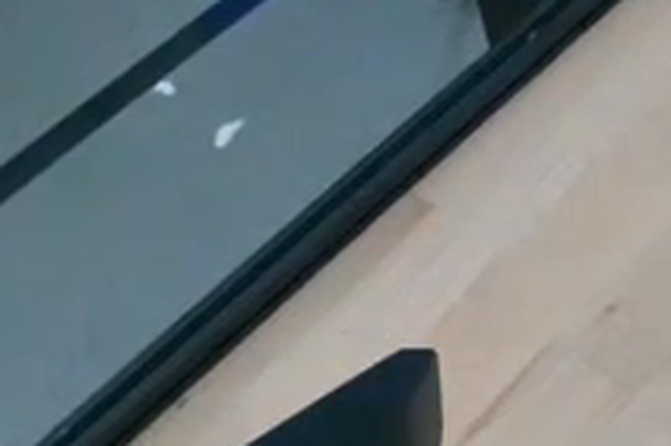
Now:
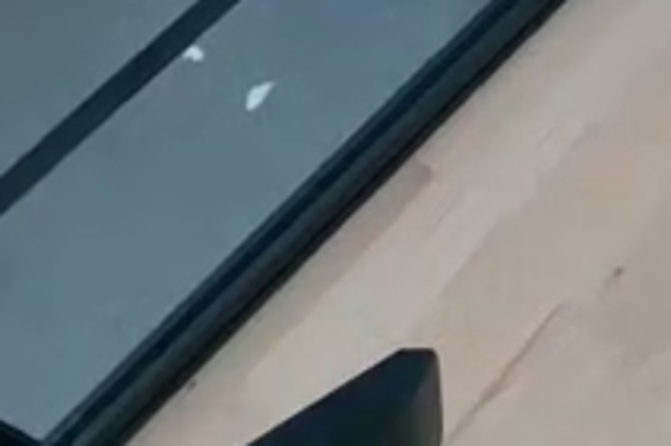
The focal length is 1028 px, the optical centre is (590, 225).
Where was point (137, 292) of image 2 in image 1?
[92, 324]
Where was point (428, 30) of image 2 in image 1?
[403, 77]
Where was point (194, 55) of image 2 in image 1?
[164, 89]
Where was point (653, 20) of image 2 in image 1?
[651, 71]
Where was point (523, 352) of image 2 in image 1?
[516, 383]
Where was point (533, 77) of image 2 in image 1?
[533, 119]
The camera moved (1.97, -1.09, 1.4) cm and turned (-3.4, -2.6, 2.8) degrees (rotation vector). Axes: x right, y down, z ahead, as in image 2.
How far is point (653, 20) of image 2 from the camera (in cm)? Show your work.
Match in image 1: (651, 71)
Lens distortion: small
Corrected for the turn = (651, 71) rotated by (3.4, 2.6, -2.8) degrees = (690, 3)
Shift in x = 690 − 653 = 37 px
Pixels from centre = 690 − 590 = 100 px
Depth = (focal length × move right − pixels from centre × move ahead) ÷ shift = (1028 × 1.97 − 100 × 1.4) ÷ 37 = (2025.16 − 140) ÷ 37 = 1885.16 ÷ 37 = 51.0 cm
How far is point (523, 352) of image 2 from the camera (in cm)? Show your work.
Match in image 1: (516, 383)
Lens distortion: small
Corrected for the turn = (516, 383) rotated by (3.4, 2.6, -2.8) degrees = (569, 323)
Shift in x = 569 − 523 = 46 px
Pixels from centre = 569 − 590 = -21 px
Depth = (focal length × move right − pixels from centre × move ahead) ÷ shift = (1028 × 1.97 − (-21) × 1.4) ÷ 46 = (2025.16 − (-29.4)) ÷ 46 = 2054.56 ÷ 46 = 44.7 cm
